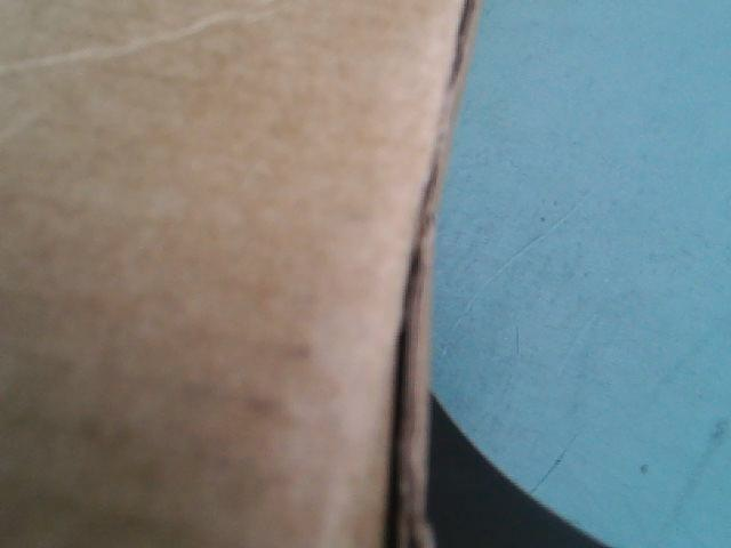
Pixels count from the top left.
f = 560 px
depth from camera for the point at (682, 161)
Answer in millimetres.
264
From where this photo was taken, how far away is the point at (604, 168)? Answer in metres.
0.262
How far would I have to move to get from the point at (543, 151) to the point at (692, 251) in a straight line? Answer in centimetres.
8.1
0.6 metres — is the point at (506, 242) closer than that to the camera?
Yes
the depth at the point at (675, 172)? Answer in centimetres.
26.3
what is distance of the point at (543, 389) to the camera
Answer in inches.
9.8
